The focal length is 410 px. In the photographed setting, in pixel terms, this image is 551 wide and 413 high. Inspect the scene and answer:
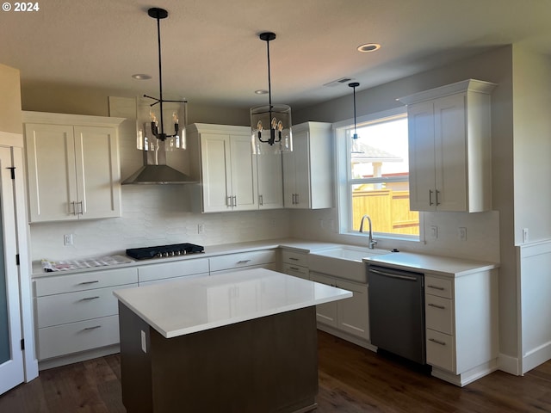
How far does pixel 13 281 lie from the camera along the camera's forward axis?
3.31 m

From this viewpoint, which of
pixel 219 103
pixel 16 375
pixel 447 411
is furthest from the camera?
pixel 219 103

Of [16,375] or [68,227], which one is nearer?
[16,375]

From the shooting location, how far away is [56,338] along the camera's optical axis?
11.9ft

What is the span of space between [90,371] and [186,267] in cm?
125

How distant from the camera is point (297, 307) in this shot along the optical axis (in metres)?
2.31

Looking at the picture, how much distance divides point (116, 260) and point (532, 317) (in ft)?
12.3

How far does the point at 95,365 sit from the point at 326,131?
3.40 meters

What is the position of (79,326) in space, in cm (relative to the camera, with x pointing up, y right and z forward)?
(-109, -178, 373)

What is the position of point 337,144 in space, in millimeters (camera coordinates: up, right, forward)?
(729, 719, 4801)

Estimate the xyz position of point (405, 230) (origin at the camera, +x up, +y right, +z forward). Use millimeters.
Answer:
(-239, 1307, 4148)

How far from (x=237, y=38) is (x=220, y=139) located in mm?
1958

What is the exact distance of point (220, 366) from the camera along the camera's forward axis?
243cm

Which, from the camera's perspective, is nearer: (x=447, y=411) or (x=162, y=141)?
(x=162, y=141)

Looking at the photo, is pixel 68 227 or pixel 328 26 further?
pixel 68 227

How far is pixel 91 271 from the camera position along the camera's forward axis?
12.3 ft

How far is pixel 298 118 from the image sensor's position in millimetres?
5461

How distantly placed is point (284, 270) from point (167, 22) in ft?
10.1

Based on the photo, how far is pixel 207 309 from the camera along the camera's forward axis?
2271 millimetres

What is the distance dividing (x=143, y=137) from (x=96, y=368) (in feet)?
8.01

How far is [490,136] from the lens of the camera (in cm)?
332

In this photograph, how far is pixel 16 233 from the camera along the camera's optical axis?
132 inches

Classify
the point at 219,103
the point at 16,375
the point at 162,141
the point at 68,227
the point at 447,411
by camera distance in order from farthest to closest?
the point at 219,103 > the point at 68,227 > the point at 16,375 > the point at 447,411 > the point at 162,141
